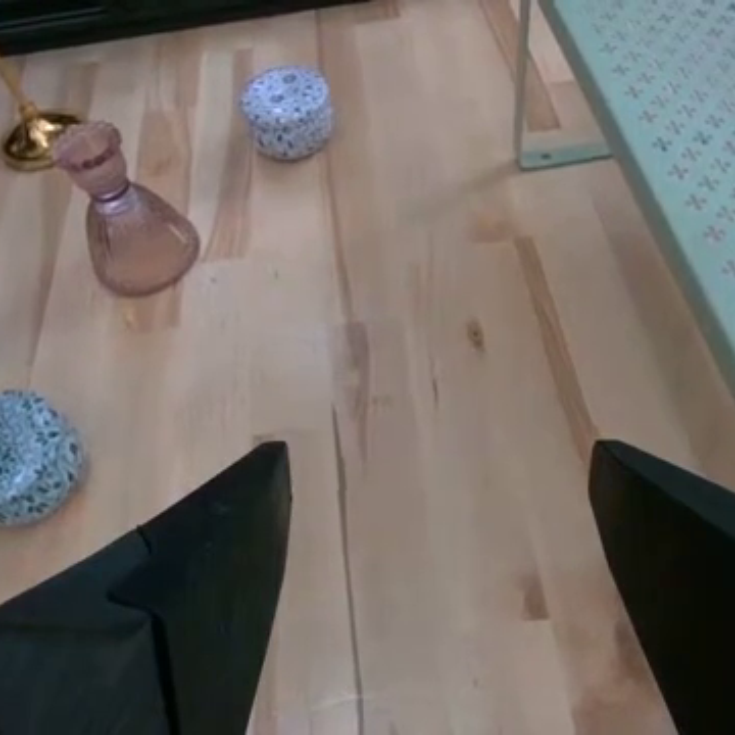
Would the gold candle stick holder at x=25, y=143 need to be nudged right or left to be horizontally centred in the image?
right
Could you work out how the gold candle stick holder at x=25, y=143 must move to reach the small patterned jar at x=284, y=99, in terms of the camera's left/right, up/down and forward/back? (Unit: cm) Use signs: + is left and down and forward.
-20.7, -1.0, -5.7
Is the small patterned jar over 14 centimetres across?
No.
